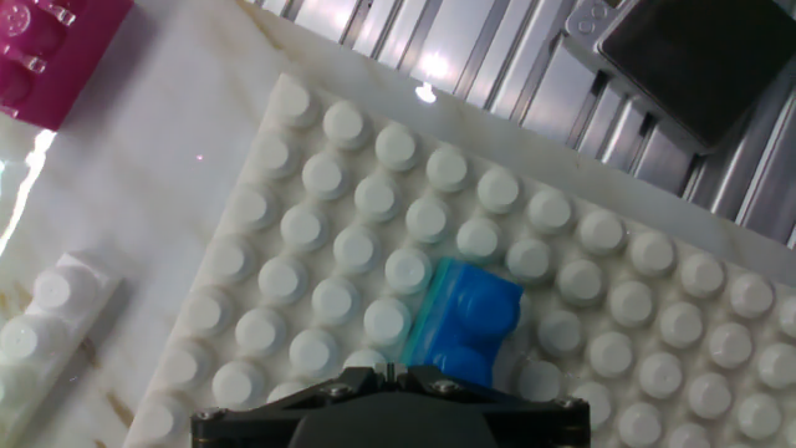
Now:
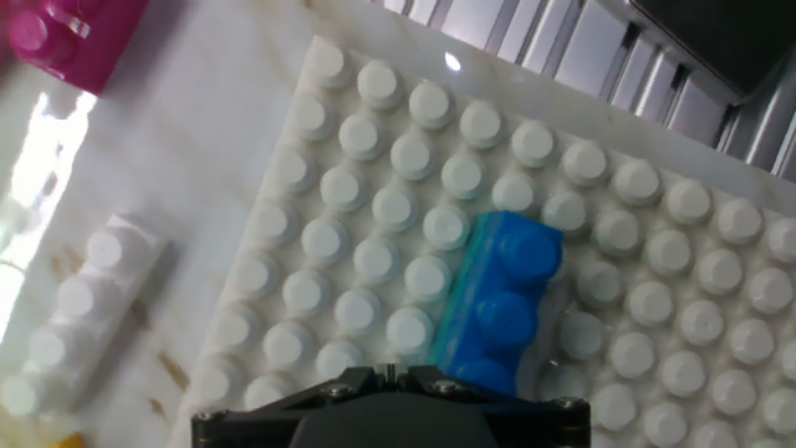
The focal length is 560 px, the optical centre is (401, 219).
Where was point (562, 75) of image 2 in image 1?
[530, 121]
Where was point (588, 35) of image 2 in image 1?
[557, 81]
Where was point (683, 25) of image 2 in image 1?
[650, 75]
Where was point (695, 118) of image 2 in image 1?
[662, 167]
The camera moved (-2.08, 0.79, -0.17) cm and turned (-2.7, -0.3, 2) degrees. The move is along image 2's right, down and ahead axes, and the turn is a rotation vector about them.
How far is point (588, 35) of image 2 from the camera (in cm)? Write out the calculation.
Match in image 1: (557, 81)
Lens distortion: small
Corrected for the turn = (557, 81) rotated by (2.7, 0.3, -2) degrees = (557, 47)
Disparity in x = 557 − 588 = -31 px
Pixels from centre = 557 − 401 = 156 px
Depth = (focal length × move right − pixels from centre × move ahead) / disparity = (560 × (-2.08) − 156 × (-0.17)) / (-31) = (-1164.8 − (-26.52)) / (-31) = -1138.28 / (-31) = 36.7 cm
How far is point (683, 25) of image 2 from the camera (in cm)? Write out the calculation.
Match in image 1: (650, 75)
Lens distortion: small
Corrected for the turn = (650, 75) rotated by (2.7, 0.3, -2) degrees = (651, 37)
Disparity in x = 651 − 683 = -32 px
Pixels from centre = 651 − 401 = 250 px
Depth = (focal length × move right − pixels from centre × move ahead) / disparity = (560 × (-2.08) − 250 × (-0.17)) / (-32) = (-1164.8 − (-42.5)) / (-32) = -1122.3 / (-32) = 35.1 cm
